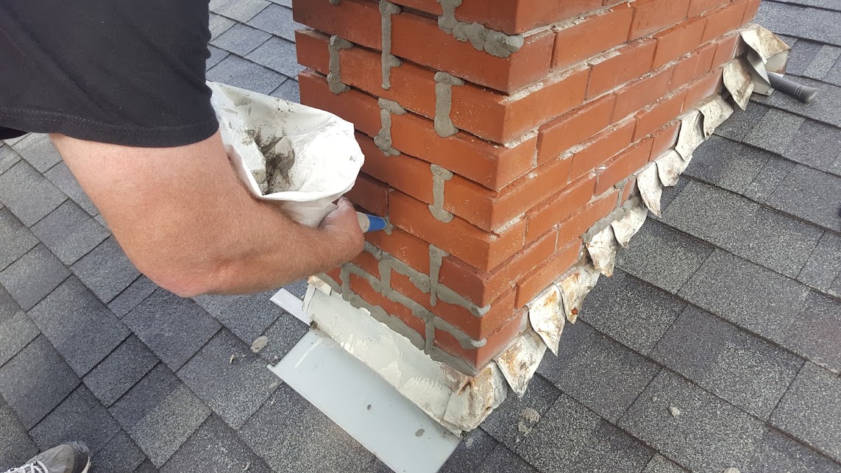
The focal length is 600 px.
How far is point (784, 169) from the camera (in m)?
1.21
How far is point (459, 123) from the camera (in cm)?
77.8
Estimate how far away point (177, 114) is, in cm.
62.2
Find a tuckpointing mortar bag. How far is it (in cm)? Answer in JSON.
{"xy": [287, 151], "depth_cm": 83.9}
